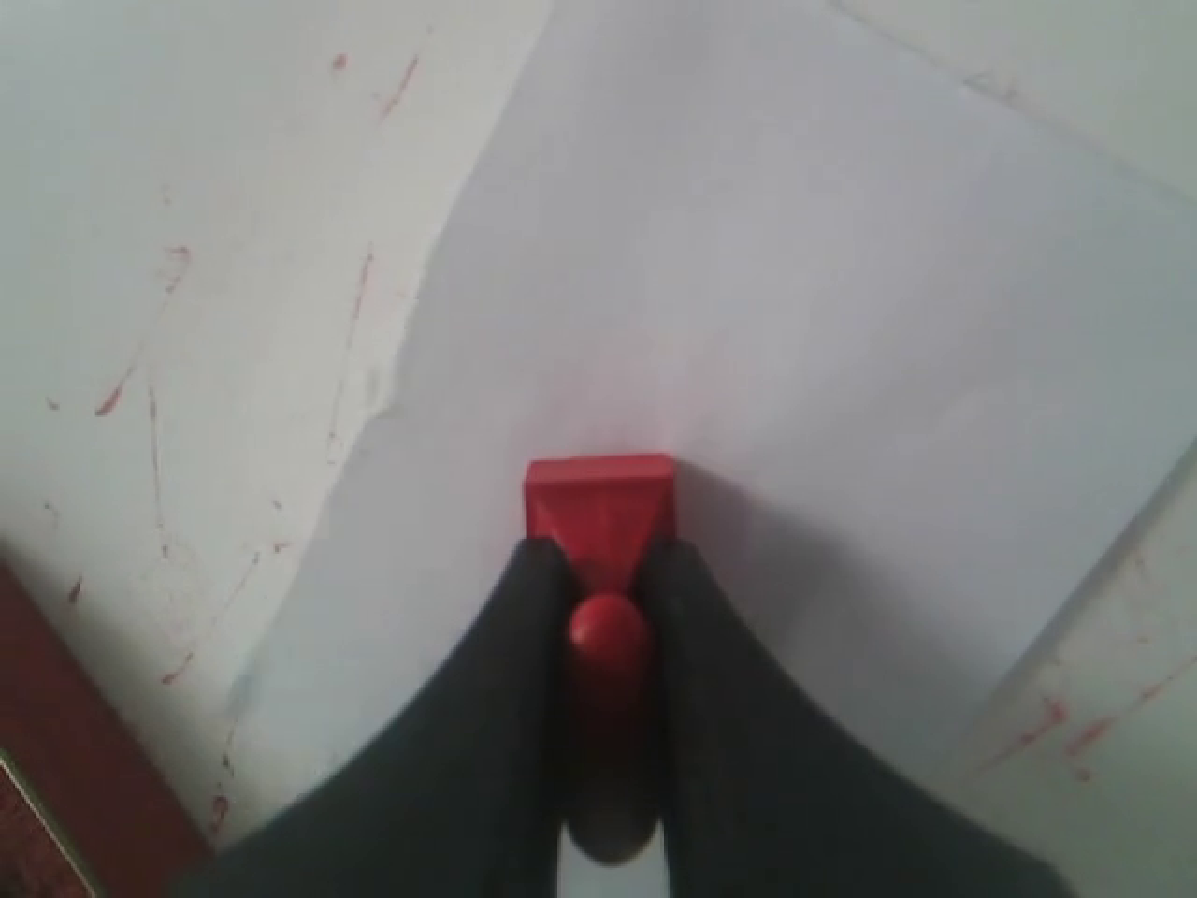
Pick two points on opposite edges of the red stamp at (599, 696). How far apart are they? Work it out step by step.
Real span ≈ 5.0 cm
Edges: (599, 457), (599, 859)
Apparent span = 859 − 457 = 402 px
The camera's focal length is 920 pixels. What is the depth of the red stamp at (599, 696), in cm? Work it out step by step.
Depth = focal length × real span / apparent span = 920 × 5.0 / 402 = 11.4 cm
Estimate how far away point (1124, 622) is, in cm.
12.6
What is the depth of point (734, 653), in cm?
9.0
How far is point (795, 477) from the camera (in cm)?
13.8
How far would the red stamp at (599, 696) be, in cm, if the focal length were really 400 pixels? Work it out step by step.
Depth = focal length × real span / apparent span = 400 × 5.0 / 402 = 5.0 cm
